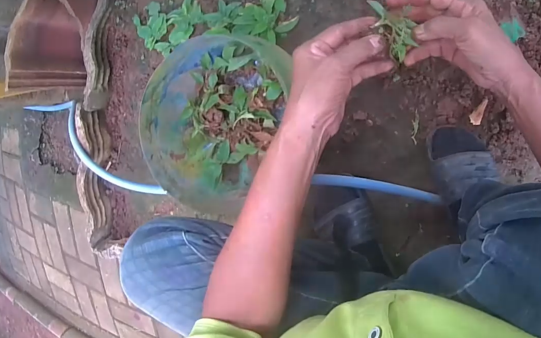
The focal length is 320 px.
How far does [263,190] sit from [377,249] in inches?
12.56

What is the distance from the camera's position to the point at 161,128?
1.561 feet

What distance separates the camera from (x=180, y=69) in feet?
1.529

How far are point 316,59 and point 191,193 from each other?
0.275 meters

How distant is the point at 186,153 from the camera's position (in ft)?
1.728

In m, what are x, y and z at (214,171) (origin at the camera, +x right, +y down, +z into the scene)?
(-0.092, 0.002, 0.513)

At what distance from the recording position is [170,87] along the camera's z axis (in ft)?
1.551

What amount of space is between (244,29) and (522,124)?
41.6cm

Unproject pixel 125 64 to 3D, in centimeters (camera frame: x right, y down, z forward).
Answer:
(-30.0, -20.8, 55.8)

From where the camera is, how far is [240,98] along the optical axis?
0.471 m

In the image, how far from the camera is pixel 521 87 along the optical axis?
20.8 cm

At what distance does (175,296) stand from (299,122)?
0.707 feet

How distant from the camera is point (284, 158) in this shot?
0.275 metres

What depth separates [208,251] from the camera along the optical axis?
31.9 cm

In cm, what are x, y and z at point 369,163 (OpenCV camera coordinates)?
(15.7, -1.0, 48.7)

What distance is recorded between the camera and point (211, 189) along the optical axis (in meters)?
0.499
